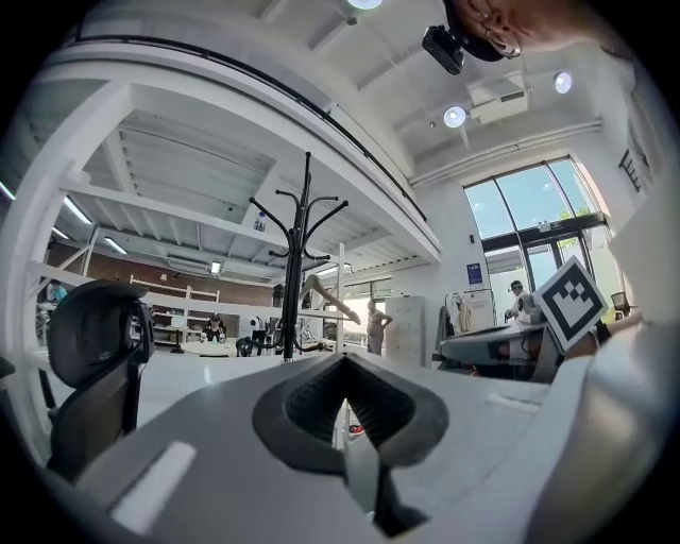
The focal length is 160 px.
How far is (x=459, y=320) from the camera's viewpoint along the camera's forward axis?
8.994 feet

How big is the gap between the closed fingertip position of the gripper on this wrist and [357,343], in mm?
5263

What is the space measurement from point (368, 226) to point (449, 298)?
2.300 meters

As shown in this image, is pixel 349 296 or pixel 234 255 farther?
pixel 349 296

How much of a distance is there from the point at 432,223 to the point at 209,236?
4.357m

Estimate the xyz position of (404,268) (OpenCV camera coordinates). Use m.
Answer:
(1.623, -0.061, 4.007)

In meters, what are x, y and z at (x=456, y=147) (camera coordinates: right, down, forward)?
(3.068, -3.320, 3.107)

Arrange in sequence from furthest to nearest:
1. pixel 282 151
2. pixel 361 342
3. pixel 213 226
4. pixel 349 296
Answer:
pixel 349 296 > pixel 361 342 > pixel 282 151 > pixel 213 226

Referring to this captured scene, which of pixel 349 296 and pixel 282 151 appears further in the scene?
pixel 349 296

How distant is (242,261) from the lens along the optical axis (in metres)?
1.232

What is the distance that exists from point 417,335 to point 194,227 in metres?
3.962

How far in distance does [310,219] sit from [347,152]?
1263 mm

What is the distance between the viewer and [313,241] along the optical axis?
3.168 m

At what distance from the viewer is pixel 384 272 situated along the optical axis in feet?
14.433

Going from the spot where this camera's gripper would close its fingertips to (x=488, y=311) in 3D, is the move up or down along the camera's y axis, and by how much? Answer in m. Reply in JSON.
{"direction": "down", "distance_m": 0.806}

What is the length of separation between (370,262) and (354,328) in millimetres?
2228

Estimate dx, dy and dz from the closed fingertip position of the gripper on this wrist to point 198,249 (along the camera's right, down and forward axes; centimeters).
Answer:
(-110.5, -21.8, 86.8)

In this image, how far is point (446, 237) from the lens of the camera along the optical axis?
341.4 centimetres

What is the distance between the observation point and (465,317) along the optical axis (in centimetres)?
271.5

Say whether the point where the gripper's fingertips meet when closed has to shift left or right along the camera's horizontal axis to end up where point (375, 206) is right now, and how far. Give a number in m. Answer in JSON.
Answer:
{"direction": "right", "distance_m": 0.375}

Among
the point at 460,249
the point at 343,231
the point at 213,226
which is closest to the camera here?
the point at 213,226

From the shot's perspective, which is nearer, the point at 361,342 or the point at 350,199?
the point at 350,199

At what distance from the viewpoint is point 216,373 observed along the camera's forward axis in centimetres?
75.4

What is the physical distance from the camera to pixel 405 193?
2.979 metres

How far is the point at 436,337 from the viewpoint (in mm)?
3169

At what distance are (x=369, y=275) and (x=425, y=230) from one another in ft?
7.811

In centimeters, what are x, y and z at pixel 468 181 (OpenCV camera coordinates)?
(332.7, -236.7, 325.4)
